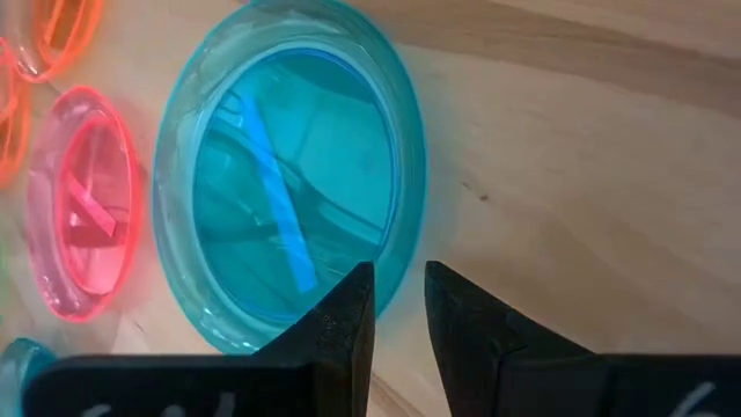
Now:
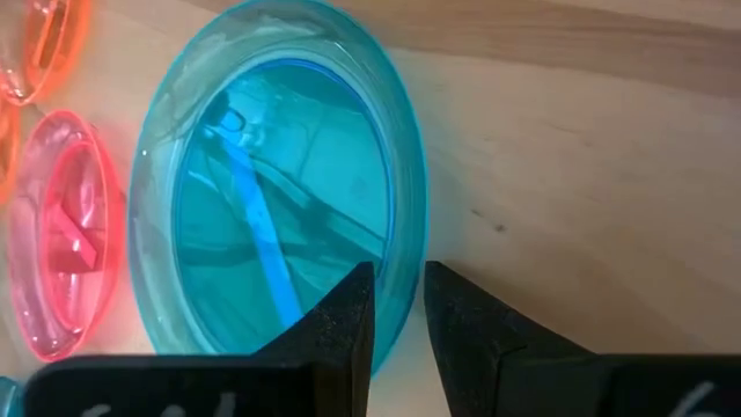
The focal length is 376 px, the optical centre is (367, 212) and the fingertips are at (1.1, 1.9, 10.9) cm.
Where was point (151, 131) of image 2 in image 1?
[177, 106]
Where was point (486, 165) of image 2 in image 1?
[477, 146]
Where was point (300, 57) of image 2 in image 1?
[318, 48]
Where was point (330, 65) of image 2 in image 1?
[344, 57]
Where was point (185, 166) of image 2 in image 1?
[206, 140]
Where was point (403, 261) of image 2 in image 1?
[403, 225]
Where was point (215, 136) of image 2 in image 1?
[236, 114]
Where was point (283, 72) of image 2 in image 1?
[300, 60]
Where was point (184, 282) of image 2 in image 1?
[204, 247]
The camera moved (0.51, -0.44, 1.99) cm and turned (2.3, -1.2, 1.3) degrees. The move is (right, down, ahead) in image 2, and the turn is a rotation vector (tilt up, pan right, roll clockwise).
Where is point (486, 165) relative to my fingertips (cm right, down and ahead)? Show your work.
Match in image 1: (477, 146)
Lens distortion: small
Corrected for the turn = (477, 146) rotated by (-2.3, 1.2, -1.3) degrees = (484, 159)
Disparity in y = 159 - 165 = -6 px, too small to triangulate
Estimated depth ~ 10.2 cm
Right of the camera = (x - centre x) * depth / focal length = (486 - 367) * 10.2 / 376 = 3.2 cm
Down from the camera = (y - centre y) * depth / focal length = (165 - 212) * 10.2 / 376 = -1.3 cm
Offset = (right, down, depth) - fingertips = (3.2, -1.3, 10.2) - (1.1, 1.9, 10.9) = (2.1, -3.2, -0.7) cm
Between the fingers? no
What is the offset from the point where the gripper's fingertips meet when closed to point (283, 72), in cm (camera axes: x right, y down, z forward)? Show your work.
Match in image 1: (300, 60)
Lens distortion: small
Corrected for the turn = (300, 60) rotated by (-2.3, 1.2, -1.3) degrees = (306, 79)
Disparity in x = 306 - 283 = 23 px
Pixels from centre = 306 - 367 = -61 px
Depth = (focal length * move right - pixels from centre * move ahead) / disparity = (376 * 0.51 - (-61) * 1.99) / 23 = (191.76 - (-121.39)) / 23 = 313.15 / 23 = 13.6 cm
Right of the camera = (x - centre x) * depth / focal length = (283 - 367) * 13.6 / 376 = -3.0 cm
Down from the camera = (y - centre y) * depth / focal length = (72 - 212) * 13.6 / 376 = -5.1 cm
Offset = (right, down, depth) - fingertips = (-3.0, -5.1, 13.6) - (1.1, 1.9, 10.9) = (-4.1, -7.0, 2.7) cm
Between the fingers? no
